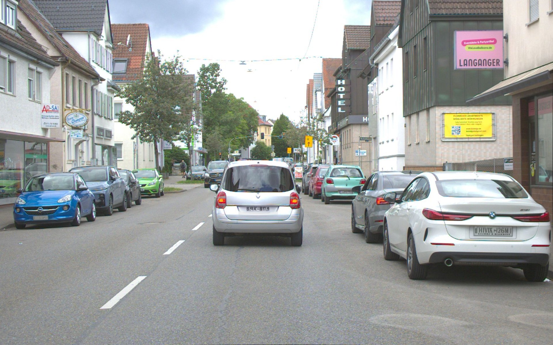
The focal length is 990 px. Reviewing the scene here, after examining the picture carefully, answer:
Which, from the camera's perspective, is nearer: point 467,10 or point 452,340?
point 452,340

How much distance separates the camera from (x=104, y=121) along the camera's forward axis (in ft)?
180

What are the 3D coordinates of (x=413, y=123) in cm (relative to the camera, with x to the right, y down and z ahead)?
(680, -220, 4819)

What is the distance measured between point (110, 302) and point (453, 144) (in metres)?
27.8

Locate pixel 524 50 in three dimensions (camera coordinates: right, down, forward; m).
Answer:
(6.27, -2.98, 24.80)

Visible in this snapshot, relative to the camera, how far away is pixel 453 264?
484 inches

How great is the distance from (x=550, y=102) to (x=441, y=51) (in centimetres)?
1415

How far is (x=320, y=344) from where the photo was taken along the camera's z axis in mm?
8456

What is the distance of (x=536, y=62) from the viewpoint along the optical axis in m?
23.7

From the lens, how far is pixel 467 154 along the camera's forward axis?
37.3 metres

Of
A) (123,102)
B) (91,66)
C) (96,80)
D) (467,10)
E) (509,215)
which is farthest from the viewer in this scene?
(123,102)

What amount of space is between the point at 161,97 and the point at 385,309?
4561cm

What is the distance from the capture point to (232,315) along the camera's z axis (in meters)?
9.87

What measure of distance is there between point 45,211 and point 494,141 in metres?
18.4

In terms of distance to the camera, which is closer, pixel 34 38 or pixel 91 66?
pixel 34 38

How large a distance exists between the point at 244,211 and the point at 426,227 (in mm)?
5182

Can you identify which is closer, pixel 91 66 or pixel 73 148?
pixel 73 148

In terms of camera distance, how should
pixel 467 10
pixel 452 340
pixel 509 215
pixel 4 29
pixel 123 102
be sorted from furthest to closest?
pixel 123 102 → pixel 467 10 → pixel 4 29 → pixel 509 215 → pixel 452 340

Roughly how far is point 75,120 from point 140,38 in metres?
31.1

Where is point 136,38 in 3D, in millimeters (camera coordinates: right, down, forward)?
(-10653, -10037, 76102)

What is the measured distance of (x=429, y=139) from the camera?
42.0 meters

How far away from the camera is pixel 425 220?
12.6 meters

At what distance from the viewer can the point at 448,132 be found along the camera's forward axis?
37329mm
